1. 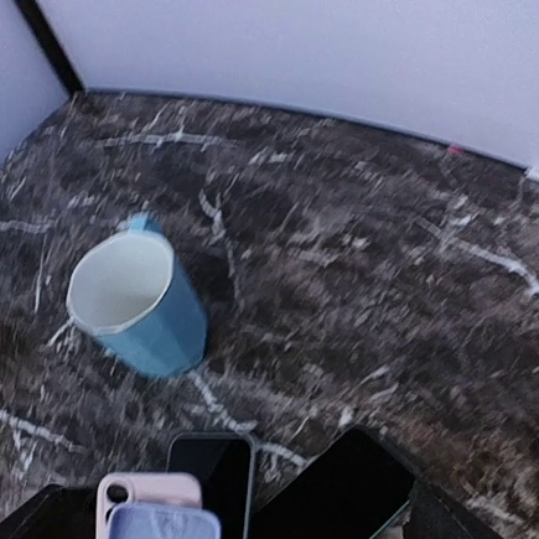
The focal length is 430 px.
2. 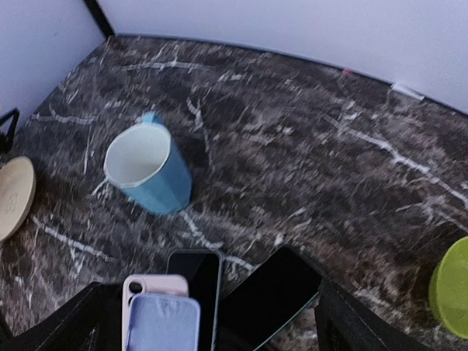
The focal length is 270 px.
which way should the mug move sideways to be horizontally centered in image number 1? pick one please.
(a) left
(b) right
b
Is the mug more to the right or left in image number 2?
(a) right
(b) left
b
